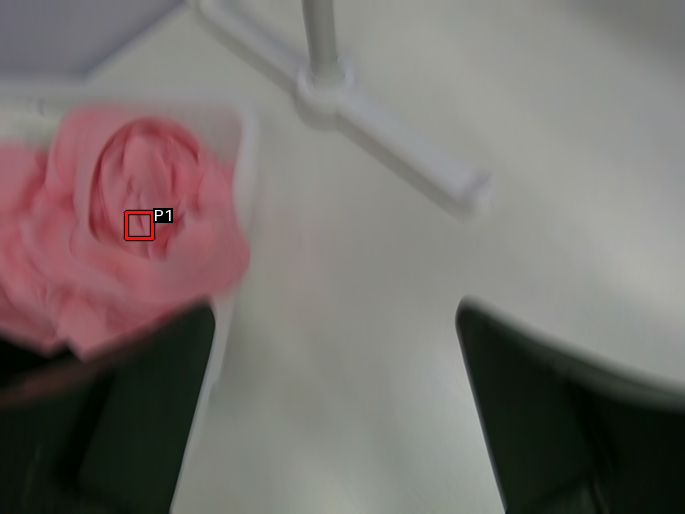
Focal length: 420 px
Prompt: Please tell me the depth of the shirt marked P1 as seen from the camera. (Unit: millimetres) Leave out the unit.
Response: 239

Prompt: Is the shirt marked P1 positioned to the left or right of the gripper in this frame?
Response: left

